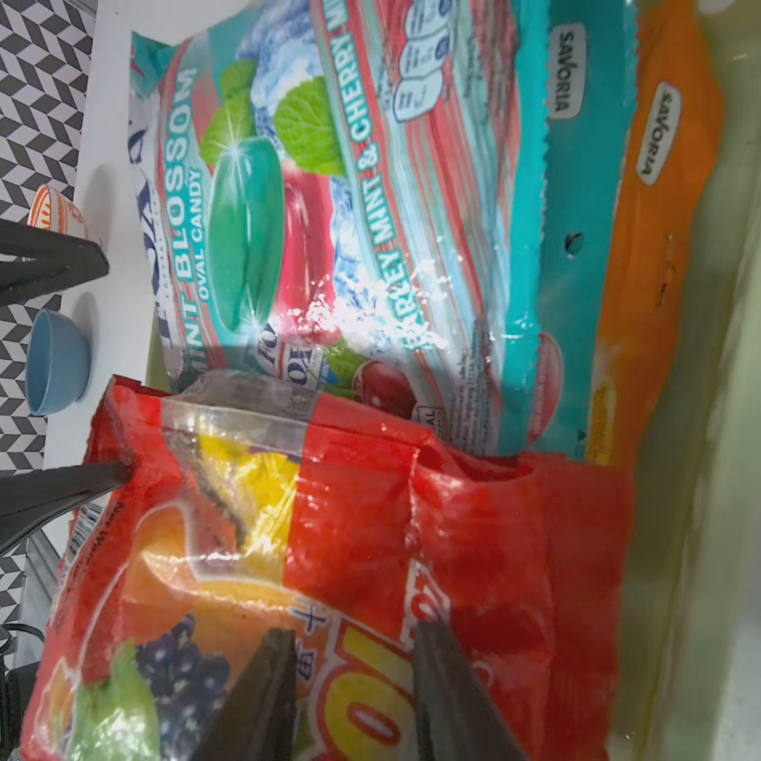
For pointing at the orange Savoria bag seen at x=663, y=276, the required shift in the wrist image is up.
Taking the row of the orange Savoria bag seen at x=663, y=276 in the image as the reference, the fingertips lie below it.
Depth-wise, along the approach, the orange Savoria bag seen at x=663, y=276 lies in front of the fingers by 4.8cm.
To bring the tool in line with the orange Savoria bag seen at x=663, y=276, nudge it right.
